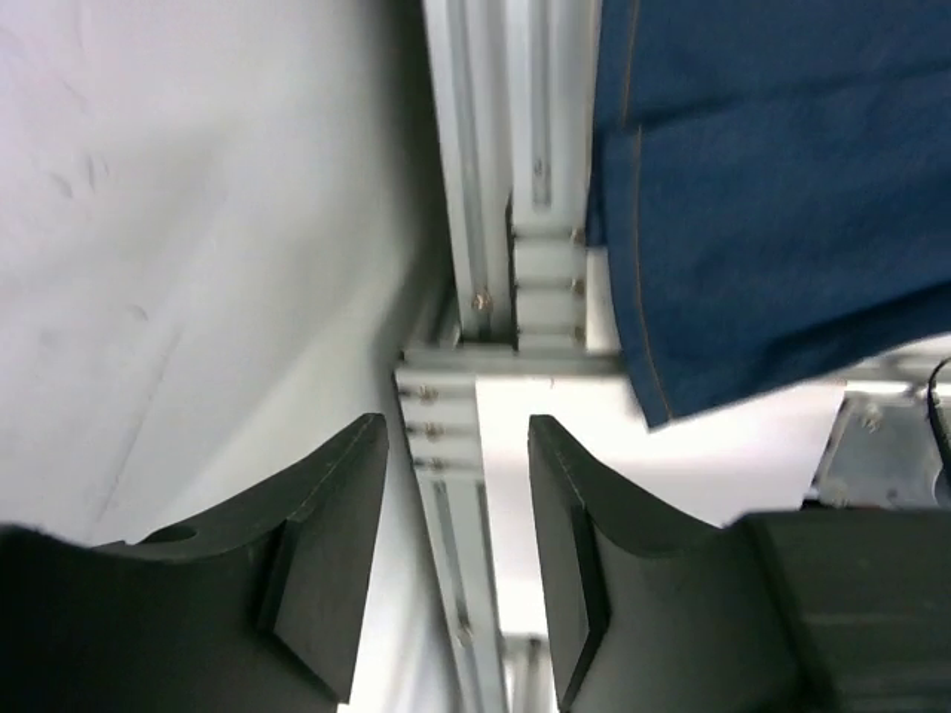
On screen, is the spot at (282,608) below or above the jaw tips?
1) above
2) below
2) below

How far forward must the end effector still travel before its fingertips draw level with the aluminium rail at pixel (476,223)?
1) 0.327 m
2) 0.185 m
2) 0.185 m

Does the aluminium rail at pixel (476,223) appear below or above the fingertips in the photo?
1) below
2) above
2) above

